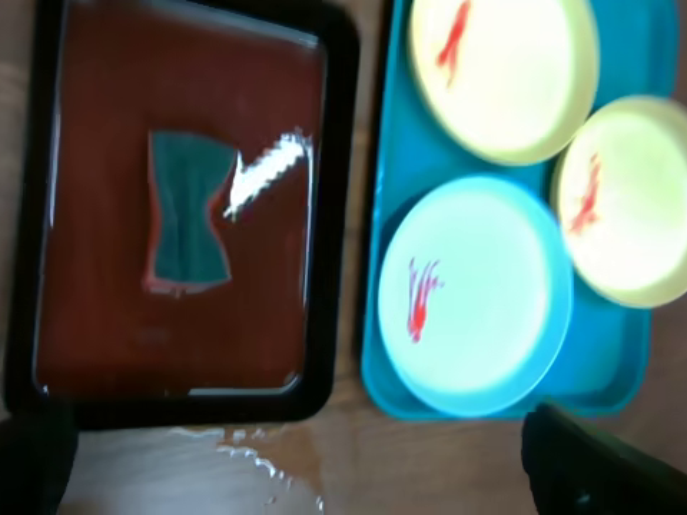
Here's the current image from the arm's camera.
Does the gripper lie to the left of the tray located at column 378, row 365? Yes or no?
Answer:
Yes
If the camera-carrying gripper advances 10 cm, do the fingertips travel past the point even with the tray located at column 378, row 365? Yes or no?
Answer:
No
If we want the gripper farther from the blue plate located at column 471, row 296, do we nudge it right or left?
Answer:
left
